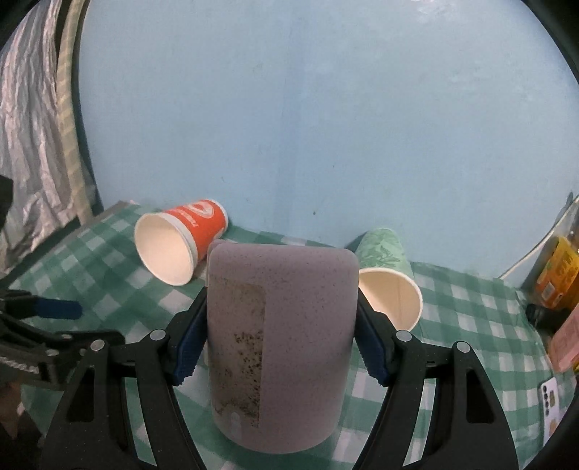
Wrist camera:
In the depth comparison of the point at (x=453, y=124) and the point at (x=225, y=383), the closer one is the point at (x=225, y=383).
Relative to the camera, the point at (x=374, y=332) sits at a depth of seventy-five millimetres.
Along the camera's viewing axis, the point at (x=290, y=164) is two hundred eighty-four millimetres out.
In this image, the depth of the point at (x=172, y=266) is roughly two hundred fifty millimetres.
The distance from the camera to the point at (x=119, y=123) exceeds that to the point at (x=375, y=176) by fifty-six millimetres.
In the real scene, the point at (x=172, y=266) and the point at (x=119, y=123) are separated by three hundred twenty-seven millimetres, point to point.
